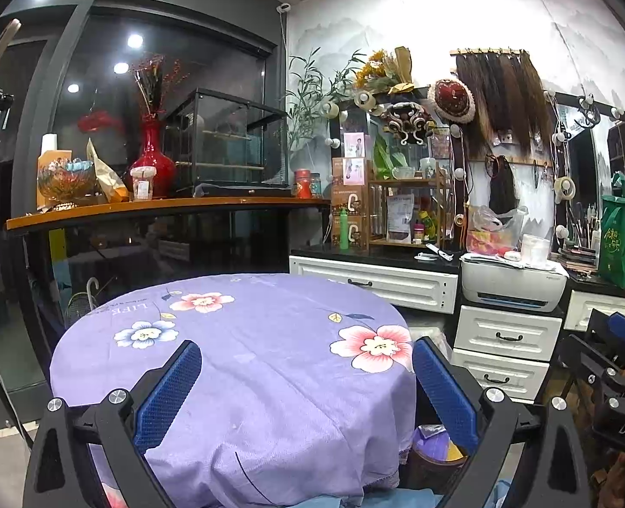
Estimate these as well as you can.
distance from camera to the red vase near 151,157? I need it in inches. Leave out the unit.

37.4

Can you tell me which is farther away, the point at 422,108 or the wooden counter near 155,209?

point at 422,108

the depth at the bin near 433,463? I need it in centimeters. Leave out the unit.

28.8

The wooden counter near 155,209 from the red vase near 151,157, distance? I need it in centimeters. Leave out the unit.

37.7

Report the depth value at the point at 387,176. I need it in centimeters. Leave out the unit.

112.9

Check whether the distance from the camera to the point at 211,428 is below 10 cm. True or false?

false

